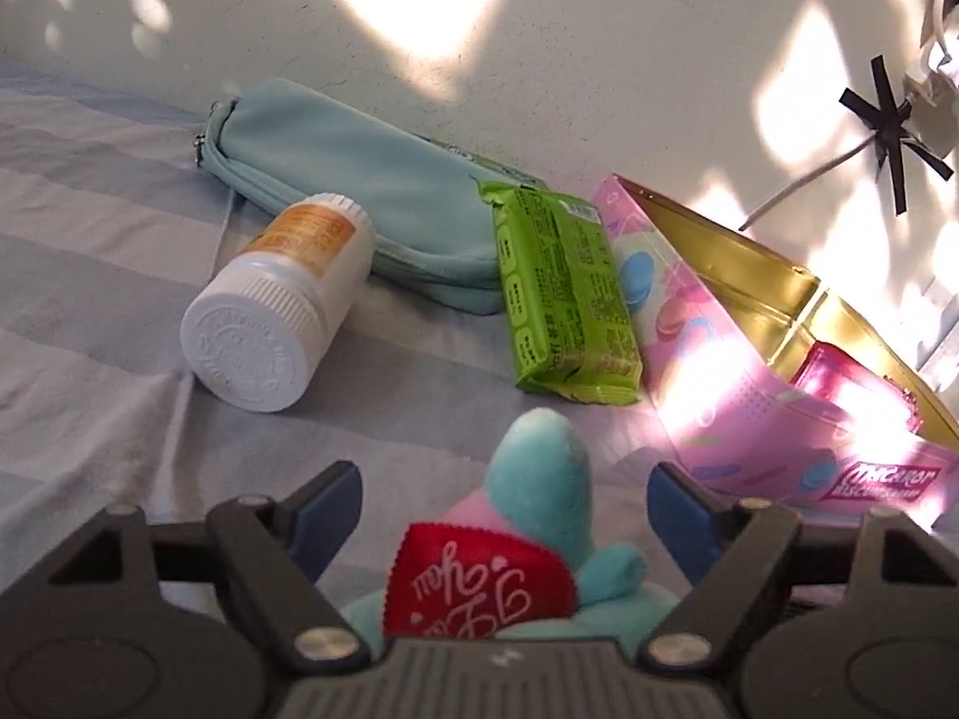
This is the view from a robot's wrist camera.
If the camera swivels sideways, in which direction, left or right, does the teal pouch get centred before it is lost? left
If the green wipes pack stays put and the teal pouch is nudged so they separate, which way is the teal pouch nudged, left or right, as the camera sees it? left
